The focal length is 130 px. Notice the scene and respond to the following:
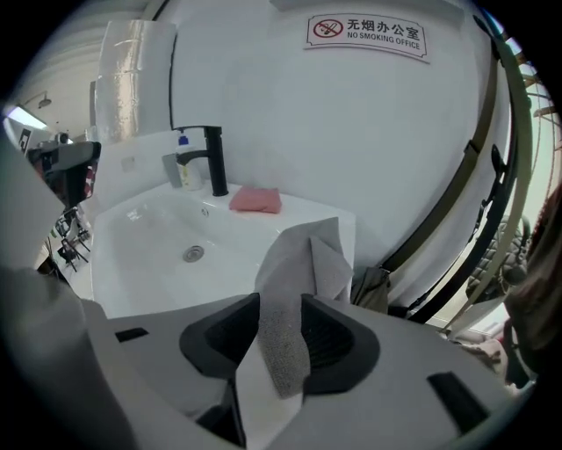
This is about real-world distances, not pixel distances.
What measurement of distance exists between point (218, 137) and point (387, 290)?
1.947ft

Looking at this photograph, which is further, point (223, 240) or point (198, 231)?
point (198, 231)

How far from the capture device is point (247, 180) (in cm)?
39.5

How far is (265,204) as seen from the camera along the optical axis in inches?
10.98

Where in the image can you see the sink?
[133, 250]

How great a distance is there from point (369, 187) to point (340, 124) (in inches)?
5.69

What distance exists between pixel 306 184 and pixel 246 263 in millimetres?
240

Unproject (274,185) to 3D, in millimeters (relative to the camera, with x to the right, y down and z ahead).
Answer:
(-21, -116, 359)

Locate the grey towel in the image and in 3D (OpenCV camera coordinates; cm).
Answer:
(303, 259), at (2.8, 4.2, 16.8)

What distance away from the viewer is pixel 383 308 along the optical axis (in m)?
0.231

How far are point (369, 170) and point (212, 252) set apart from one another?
42.1 cm

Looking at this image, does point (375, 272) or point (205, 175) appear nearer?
point (375, 272)

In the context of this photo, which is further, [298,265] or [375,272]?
[375,272]

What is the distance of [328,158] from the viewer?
10.29 inches

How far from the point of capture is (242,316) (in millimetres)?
76

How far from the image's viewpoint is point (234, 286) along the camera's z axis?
25.8cm

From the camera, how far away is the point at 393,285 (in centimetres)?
27.6

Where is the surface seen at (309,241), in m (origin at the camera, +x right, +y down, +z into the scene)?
(0.041, 0.020, 0.193)

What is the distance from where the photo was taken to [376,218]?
26.6 cm
